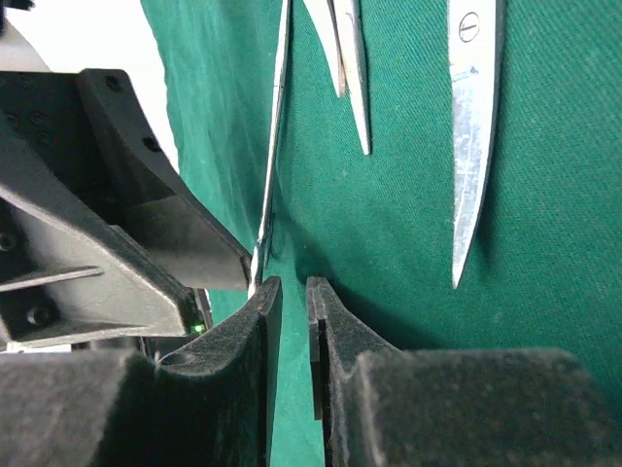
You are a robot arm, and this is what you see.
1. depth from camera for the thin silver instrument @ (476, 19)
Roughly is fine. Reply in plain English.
The range from the camera to the thin silver instrument @ (476, 19) is 7 cm.
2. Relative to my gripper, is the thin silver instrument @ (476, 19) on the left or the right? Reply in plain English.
Relative to my fingers, the thin silver instrument @ (476, 19) is on my right.
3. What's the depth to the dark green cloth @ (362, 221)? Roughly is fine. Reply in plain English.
The depth of the dark green cloth @ (362, 221) is 11 cm.
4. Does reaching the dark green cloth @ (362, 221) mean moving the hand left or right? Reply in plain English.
Horizontally, the dark green cloth @ (362, 221) is offset from the gripper to the right.
